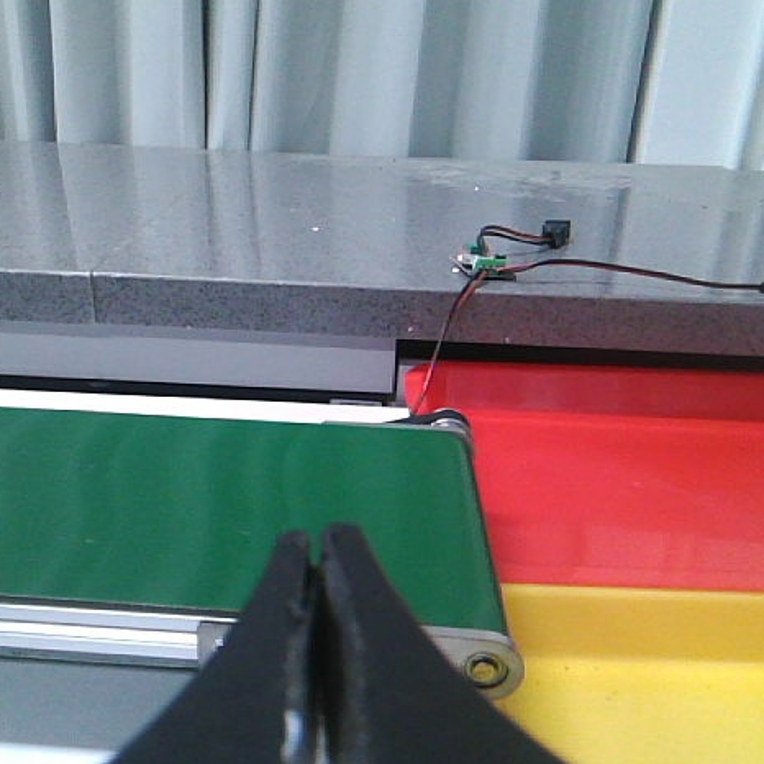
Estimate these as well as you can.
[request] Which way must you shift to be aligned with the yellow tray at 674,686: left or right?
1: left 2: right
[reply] 2
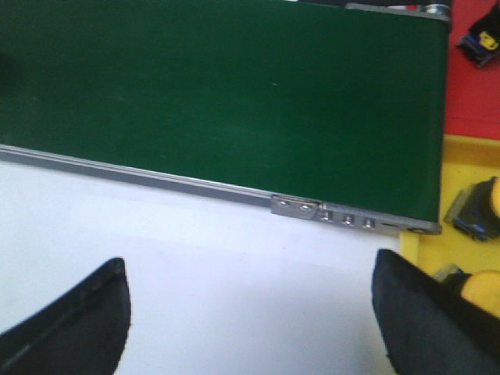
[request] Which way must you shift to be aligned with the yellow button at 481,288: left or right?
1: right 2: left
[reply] 1
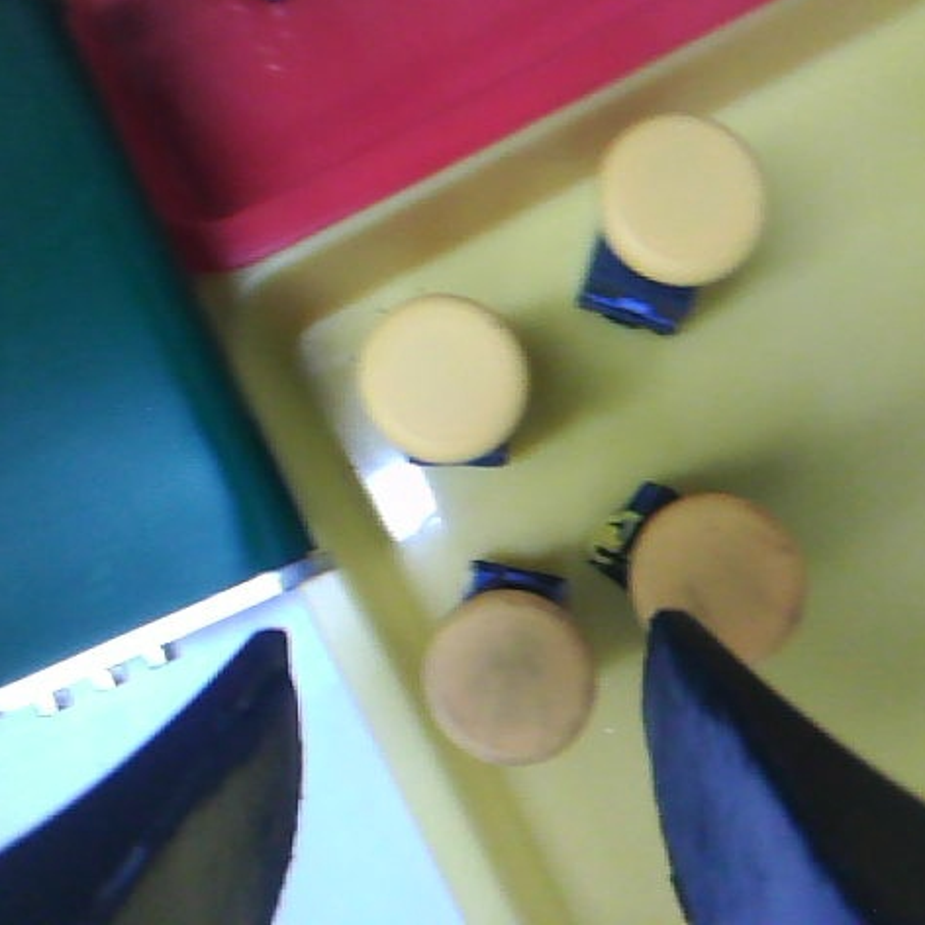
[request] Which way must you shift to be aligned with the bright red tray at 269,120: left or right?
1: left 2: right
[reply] 1
